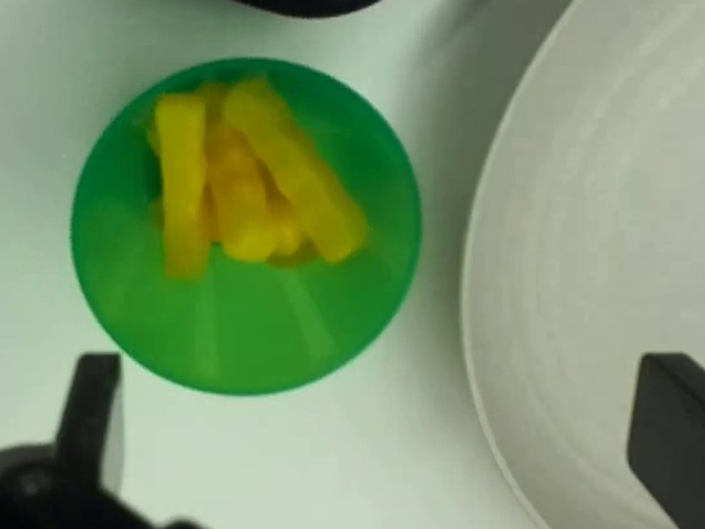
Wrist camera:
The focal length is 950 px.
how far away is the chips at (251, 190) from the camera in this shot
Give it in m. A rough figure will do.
It's about 0.24 m away.
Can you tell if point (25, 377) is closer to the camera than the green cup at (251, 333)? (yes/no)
No.
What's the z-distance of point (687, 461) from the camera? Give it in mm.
About 151 mm.
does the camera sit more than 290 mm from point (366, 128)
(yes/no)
No.
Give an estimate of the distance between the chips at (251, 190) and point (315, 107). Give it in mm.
26 mm
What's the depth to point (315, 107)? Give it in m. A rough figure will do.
I'd estimate 0.23 m.
